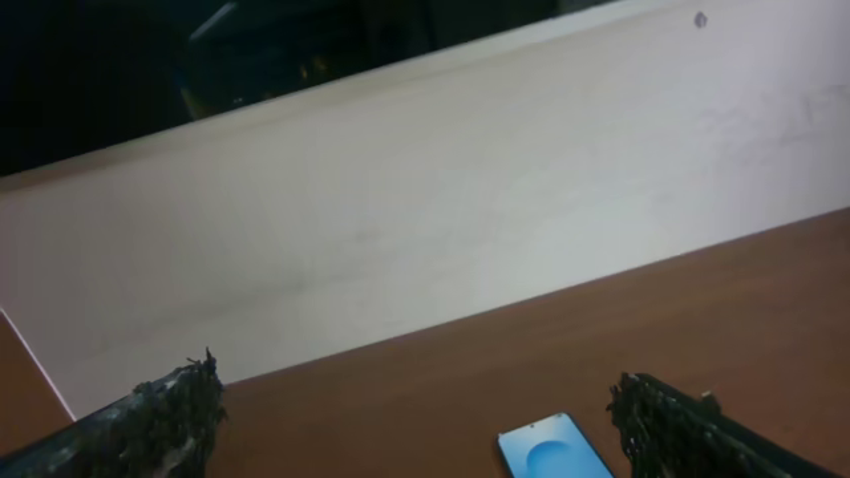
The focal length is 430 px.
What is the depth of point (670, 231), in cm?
66.8
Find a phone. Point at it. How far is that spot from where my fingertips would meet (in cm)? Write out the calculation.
Where the fingertips would meet: at (421, 392), depth ≈ 9.5 cm
Phone: at (547, 450), depth ≈ 38.5 cm
Forward = object depth − fingertip depth = 38.5 − 9.5 = 29.0 cm
Right of the fingertips ≈ 11.0 cm
Down from the fingertips ≈ 15.6 cm
Distance = √(forward² + right² + down²) = √(29.0² + 11.0² + 15.6²) = 34.7 cm
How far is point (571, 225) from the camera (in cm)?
65.5
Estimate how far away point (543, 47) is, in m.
0.587
